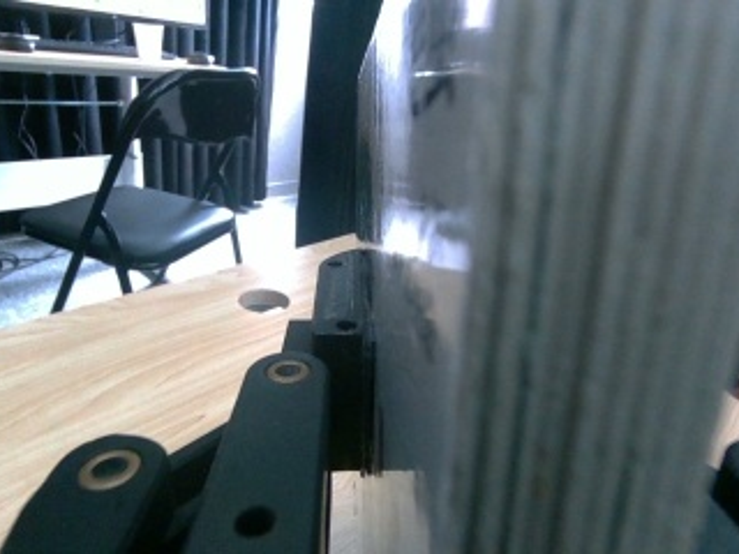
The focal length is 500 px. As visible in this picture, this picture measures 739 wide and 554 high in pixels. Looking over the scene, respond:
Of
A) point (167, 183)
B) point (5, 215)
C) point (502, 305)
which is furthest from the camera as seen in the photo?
point (167, 183)

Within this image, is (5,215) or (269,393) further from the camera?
(5,215)

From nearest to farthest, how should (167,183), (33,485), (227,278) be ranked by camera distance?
(33,485)
(227,278)
(167,183)

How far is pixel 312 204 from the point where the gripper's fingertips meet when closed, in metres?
1.378

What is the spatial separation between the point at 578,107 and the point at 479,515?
39 millimetres

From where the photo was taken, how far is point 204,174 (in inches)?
89.87

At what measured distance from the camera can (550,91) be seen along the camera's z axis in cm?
4.2

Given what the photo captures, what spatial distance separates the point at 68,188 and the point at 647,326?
2003 millimetres

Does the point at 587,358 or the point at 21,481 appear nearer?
the point at 587,358

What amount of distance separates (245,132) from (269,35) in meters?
1.515

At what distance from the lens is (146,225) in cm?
107.2

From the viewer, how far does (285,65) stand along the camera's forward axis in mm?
2605

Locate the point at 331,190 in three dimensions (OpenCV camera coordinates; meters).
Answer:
(-0.112, -0.252, 1.453)

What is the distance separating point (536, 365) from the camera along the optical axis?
0.153 feet

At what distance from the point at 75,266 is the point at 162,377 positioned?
0.758m

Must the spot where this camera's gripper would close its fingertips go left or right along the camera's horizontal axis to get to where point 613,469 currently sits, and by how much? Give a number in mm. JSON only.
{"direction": "right", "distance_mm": 18}

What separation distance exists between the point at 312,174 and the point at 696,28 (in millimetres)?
1425

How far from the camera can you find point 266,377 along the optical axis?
3.03 inches

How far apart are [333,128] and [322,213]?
9.73 inches

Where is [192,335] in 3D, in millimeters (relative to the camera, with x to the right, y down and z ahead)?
(-150, 50, 416)

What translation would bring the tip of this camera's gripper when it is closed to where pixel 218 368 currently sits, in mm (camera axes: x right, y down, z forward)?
(-123, 64, 269)

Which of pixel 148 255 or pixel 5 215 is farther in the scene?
pixel 5 215

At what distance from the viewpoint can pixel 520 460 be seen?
0.049 m

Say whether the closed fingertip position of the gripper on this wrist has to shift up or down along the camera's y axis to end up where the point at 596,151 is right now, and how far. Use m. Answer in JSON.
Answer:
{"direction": "up", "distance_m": 0.017}

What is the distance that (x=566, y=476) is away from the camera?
0.162 feet

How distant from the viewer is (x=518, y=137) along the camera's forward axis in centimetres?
4.3

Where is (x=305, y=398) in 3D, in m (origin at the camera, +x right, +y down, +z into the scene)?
(-0.009, 0.018, 0.072)
